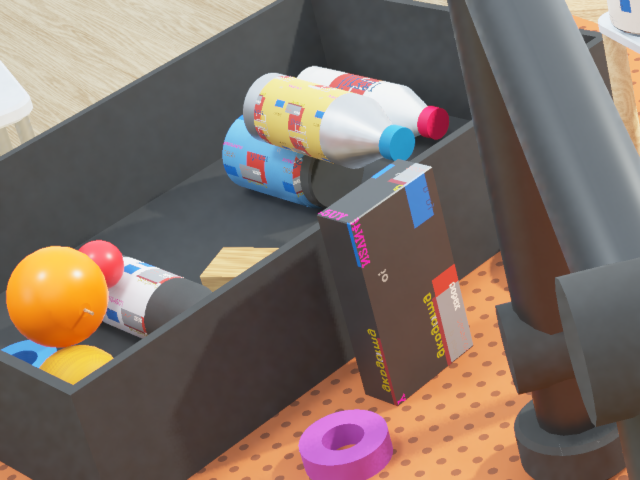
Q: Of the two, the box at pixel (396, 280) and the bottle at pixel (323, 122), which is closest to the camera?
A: the box
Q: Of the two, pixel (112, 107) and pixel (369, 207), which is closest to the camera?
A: pixel (369, 207)
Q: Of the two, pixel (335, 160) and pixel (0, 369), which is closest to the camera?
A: pixel (0, 369)
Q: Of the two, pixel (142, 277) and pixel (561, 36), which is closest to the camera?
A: pixel (561, 36)
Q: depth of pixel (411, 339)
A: approx. 1.34 m
